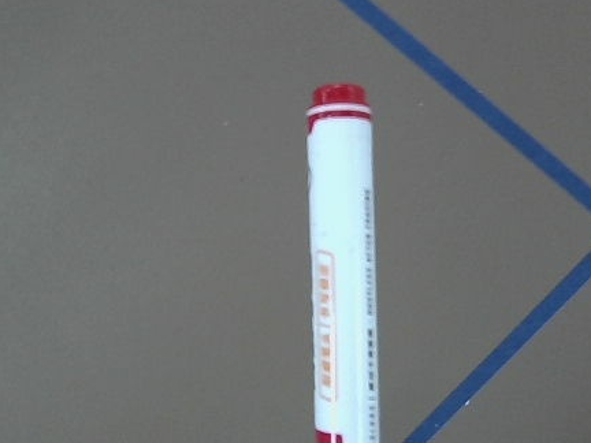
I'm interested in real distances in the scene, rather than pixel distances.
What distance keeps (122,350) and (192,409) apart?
55 mm

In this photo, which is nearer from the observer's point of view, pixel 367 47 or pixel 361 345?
pixel 361 345

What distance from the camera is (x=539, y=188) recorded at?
13.40 inches

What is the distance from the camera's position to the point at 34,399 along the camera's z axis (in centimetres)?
39.7

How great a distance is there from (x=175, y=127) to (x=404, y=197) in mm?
134

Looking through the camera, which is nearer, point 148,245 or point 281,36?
point 281,36

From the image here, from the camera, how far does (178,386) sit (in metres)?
0.383

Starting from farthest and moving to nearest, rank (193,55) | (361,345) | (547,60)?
(193,55), (547,60), (361,345)

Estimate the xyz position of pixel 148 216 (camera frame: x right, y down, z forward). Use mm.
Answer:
(-86, -3, 371)

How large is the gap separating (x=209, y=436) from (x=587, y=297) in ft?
0.768

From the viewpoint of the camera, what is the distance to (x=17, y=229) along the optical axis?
38.3cm

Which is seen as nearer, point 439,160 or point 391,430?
point 439,160

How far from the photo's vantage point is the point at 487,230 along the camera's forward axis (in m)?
0.347

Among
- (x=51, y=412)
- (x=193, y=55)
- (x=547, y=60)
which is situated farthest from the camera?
(x=51, y=412)

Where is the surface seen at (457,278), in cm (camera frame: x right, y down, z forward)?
(9.0, 3.2, 35.3)

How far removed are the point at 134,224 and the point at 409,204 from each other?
0.159 m

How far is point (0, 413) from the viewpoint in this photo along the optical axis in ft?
1.318

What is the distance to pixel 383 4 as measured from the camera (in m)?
0.338

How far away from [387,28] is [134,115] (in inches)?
5.85

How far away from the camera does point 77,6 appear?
360 mm

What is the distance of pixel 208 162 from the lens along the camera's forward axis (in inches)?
14.25

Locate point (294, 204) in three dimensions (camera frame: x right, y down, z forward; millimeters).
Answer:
(0, -10, 359)

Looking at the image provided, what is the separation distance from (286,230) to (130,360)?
12.6 cm
